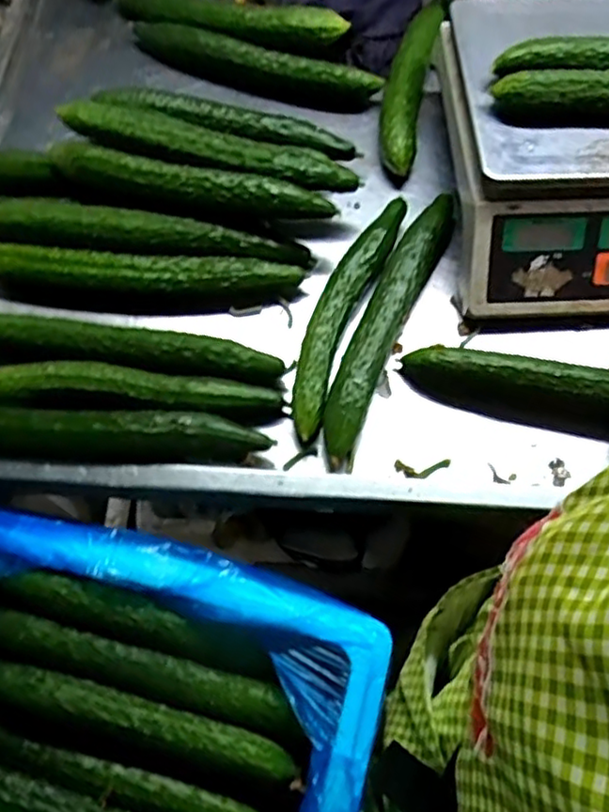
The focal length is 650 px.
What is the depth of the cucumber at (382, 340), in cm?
57.9
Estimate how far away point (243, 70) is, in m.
0.68
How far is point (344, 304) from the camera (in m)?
0.57
